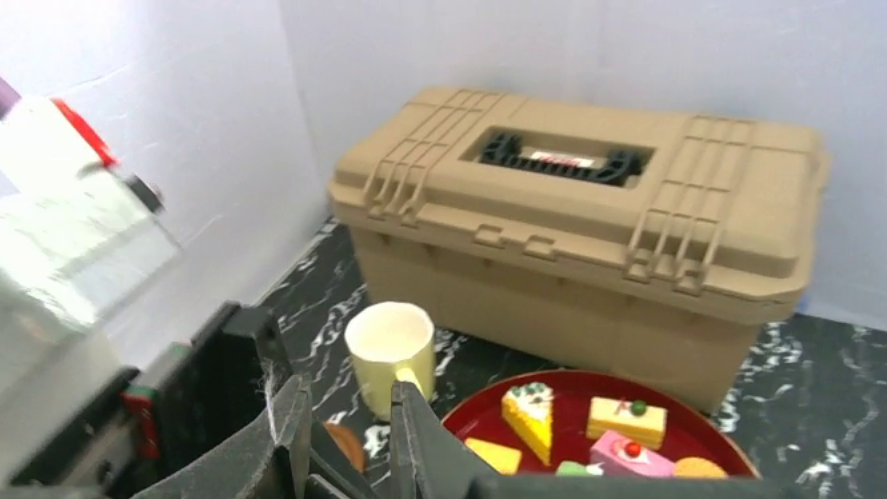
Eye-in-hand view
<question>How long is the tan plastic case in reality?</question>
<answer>Roughly 42.7 centimeters at its longest.</answer>
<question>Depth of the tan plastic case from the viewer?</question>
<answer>47.7 centimeters from the camera.</answer>
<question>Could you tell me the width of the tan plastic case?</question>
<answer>Looks like 26.9 centimeters.</answer>
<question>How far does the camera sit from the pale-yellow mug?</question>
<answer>The camera is 56.0 centimeters from the pale-yellow mug.</answer>
